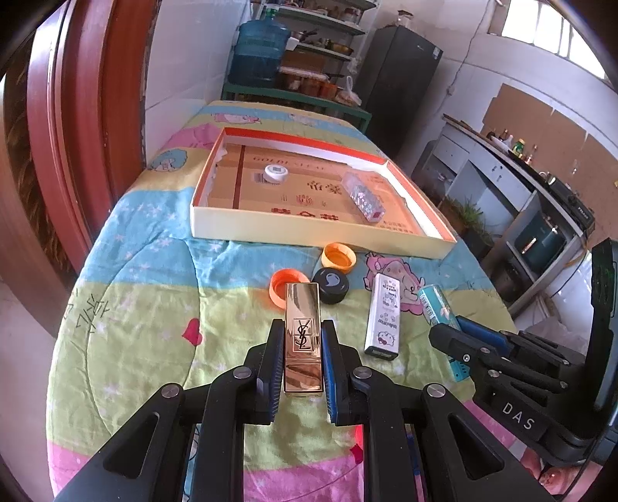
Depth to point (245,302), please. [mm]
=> 164 millimeters
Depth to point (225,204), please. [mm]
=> 230 millimeters
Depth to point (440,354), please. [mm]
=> 176 millimeters
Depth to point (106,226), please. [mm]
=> 170 millimeters
